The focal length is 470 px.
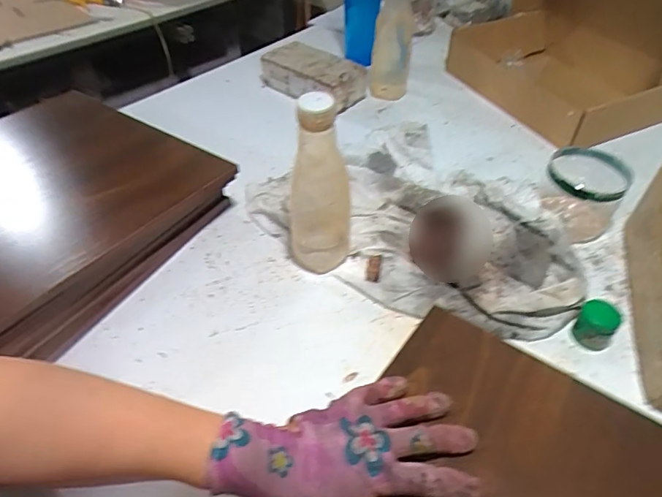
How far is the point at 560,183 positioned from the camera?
0.631 metres

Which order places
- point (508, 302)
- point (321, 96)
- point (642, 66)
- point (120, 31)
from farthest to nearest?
point (120, 31)
point (642, 66)
point (508, 302)
point (321, 96)

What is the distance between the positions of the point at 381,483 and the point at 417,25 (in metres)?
1.060

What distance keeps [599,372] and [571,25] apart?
773mm

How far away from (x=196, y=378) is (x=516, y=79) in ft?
3.088

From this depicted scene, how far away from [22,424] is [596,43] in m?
1.112

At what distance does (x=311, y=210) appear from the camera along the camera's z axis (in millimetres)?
642

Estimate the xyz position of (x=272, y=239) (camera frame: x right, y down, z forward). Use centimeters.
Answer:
(-8.5, -1.3, 68.6)

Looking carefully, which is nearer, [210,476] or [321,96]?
[210,476]

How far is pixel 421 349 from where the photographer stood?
1.484 ft

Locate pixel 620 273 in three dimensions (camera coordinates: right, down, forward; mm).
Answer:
(381, 33, 623)

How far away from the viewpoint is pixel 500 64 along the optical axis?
103.8cm

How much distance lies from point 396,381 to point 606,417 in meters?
0.181

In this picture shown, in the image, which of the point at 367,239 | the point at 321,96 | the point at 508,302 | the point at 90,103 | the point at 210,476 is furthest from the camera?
the point at 90,103

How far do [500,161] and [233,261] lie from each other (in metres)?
0.479

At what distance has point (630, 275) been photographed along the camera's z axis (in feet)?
2.007

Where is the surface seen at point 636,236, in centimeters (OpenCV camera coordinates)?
(41.1, -1.6, 63.9)

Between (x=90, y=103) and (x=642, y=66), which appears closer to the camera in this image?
(x=90, y=103)

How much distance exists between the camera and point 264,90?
1.085 meters

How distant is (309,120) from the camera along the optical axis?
483mm

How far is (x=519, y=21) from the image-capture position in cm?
99.8

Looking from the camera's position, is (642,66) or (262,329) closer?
(262,329)

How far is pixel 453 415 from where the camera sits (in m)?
0.396
